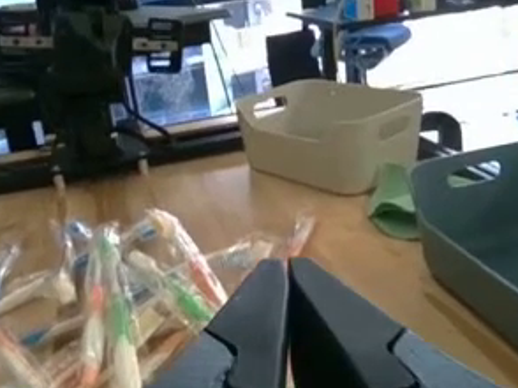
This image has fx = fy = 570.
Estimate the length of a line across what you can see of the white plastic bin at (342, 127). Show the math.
Real size: about 19.9 cm
Edge pixels: (241, 126), (416, 147)
Size in the image = sqrt((416 - 241)^2 + (147 - 126)^2) = 176 px
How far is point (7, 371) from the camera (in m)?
0.344
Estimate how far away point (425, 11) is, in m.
2.428
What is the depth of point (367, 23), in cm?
240.8
